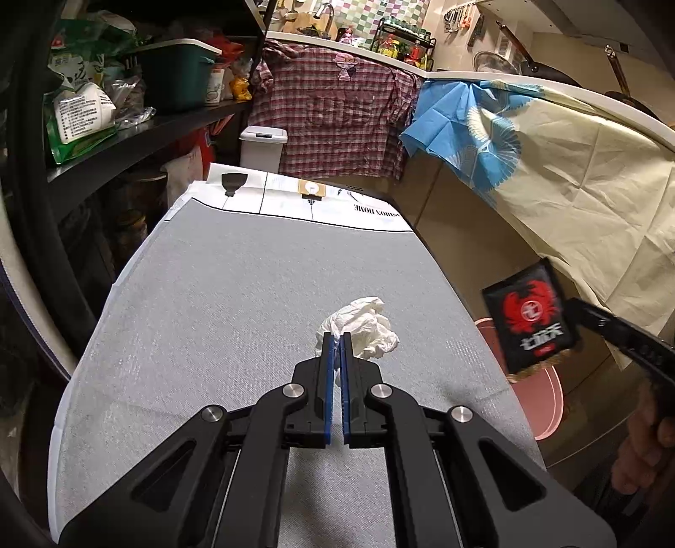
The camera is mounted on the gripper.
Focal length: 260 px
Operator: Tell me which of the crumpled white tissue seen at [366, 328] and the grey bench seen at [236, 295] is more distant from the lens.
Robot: The grey bench.
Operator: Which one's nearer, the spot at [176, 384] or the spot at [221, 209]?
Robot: The spot at [176, 384].
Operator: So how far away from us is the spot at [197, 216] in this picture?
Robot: 36.4 cm.
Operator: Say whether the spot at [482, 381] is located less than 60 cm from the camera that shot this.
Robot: Yes.
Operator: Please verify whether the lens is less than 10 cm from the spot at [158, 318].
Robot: No.
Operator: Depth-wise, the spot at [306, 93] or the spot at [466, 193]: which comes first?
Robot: The spot at [466, 193].
